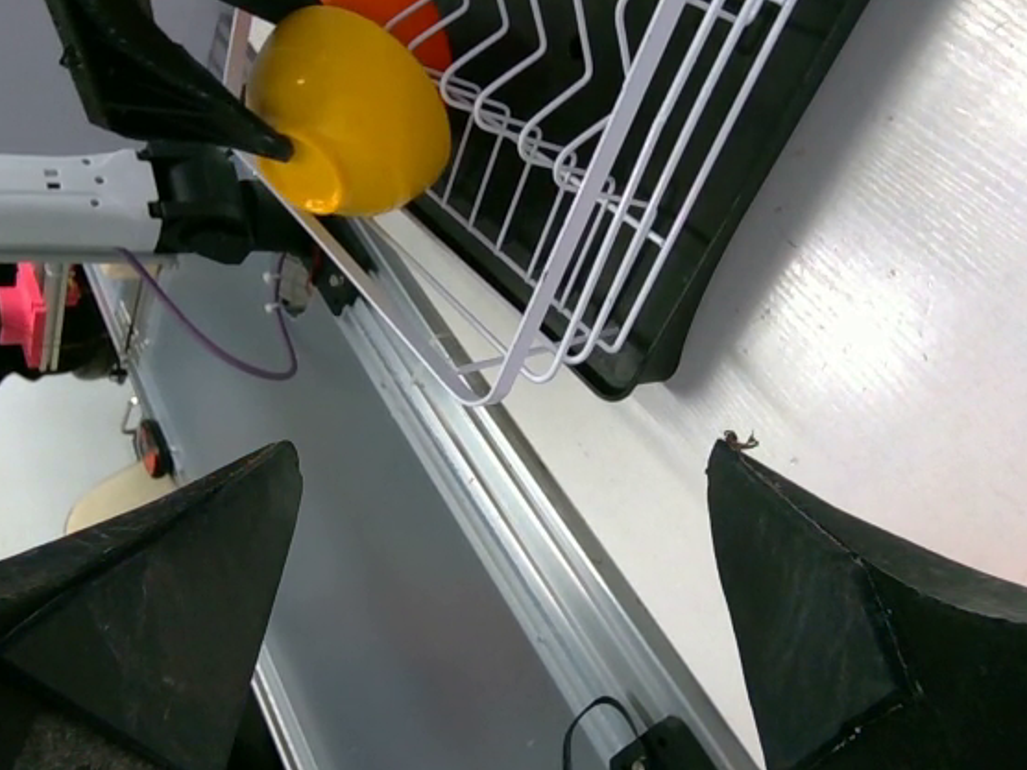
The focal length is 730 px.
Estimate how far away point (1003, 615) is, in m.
0.064
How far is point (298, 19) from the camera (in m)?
0.347
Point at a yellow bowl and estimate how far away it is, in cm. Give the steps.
Pixel: (337, 84)
Opposite edges: (326, 5), (367, 213)
Span in pixels = √((367 − 326)² + (213 − 5)²) = 212 px
Real span ≈ 9.9 cm
Distance = focal length × real span ÷ span in pixels = 730 × 9.9 ÷ 212 = 34.1 cm
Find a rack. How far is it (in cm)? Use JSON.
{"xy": [575, 117], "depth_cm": 37.1}
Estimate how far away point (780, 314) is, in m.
0.360
